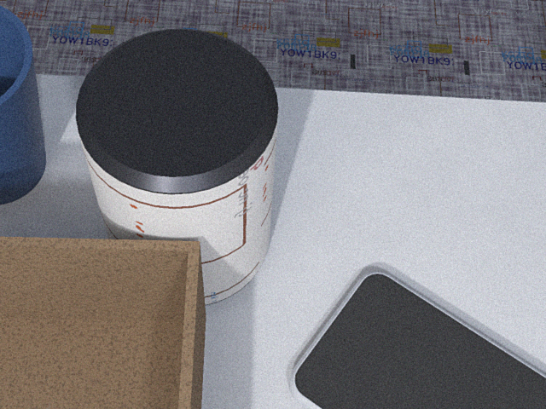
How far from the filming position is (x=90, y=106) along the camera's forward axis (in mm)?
309

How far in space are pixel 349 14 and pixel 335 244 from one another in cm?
97.3

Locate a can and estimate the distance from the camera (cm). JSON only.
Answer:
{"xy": [184, 148], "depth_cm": 30.2}

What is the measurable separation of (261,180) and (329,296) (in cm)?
9.4

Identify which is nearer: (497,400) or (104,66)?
(104,66)

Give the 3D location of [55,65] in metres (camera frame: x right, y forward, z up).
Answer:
(-0.317, 1.258, 0.204)

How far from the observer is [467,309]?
0.395 meters

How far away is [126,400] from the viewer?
0.365 meters

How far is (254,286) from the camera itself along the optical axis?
0.397 m

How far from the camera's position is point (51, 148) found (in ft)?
1.409

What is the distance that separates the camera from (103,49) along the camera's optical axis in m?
1.275

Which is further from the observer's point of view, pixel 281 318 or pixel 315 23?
pixel 315 23

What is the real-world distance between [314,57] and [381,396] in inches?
38.03

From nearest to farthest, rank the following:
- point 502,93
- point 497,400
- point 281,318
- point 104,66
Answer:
point 104,66, point 497,400, point 281,318, point 502,93

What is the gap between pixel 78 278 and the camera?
0.343 meters

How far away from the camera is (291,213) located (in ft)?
1.366

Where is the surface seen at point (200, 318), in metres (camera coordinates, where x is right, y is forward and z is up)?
(-0.029, 0.344, -0.046)

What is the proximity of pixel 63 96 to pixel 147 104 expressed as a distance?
150 mm
